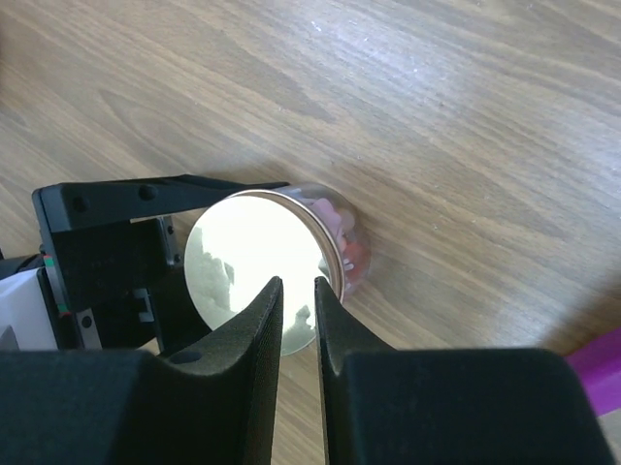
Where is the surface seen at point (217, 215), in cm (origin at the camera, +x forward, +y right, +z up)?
(18.5, -4.6, 0.9)

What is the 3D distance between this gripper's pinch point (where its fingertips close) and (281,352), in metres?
0.052

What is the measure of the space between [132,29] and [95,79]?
5.4cm

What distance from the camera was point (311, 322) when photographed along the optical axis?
17.5 centimetres

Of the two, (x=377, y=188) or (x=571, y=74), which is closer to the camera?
(x=571, y=74)

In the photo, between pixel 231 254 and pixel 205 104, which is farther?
pixel 205 104

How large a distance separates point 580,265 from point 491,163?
0.216ft

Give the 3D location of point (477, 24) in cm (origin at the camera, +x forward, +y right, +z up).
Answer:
(17.9, 7.8, 10.0)

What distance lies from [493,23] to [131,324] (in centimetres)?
24.8

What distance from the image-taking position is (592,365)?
0.168 metres

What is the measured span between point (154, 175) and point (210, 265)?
13.0 centimetres

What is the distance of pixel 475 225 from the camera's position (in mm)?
200

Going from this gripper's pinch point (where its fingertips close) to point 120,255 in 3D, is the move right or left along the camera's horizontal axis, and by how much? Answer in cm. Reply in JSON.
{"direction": "left", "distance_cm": 9.9}

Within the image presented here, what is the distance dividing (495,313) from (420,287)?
1.63 inches

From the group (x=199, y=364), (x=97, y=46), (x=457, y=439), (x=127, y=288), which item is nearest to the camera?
(x=457, y=439)

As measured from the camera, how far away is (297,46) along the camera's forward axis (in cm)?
21.8

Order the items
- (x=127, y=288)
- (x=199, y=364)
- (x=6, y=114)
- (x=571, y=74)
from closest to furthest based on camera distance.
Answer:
1. (x=199, y=364)
2. (x=571, y=74)
3. (x=127, y=288)
4. (x=6, y=114)

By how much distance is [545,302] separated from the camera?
0.636ft

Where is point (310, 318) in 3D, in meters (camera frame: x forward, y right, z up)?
(0.174, -0.001, -0.038)

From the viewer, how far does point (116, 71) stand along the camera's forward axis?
0.917 feet

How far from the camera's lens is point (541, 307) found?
0.195 meters

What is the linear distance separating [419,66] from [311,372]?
0.205 meters

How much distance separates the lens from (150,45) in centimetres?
26.1

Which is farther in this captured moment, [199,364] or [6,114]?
[6,114]

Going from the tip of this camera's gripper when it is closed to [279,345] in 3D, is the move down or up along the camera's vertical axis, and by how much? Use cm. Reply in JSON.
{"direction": "down", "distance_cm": 1.8}

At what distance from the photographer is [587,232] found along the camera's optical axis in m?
0.179

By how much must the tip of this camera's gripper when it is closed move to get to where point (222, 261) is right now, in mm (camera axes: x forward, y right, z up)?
(40, -39, 6)
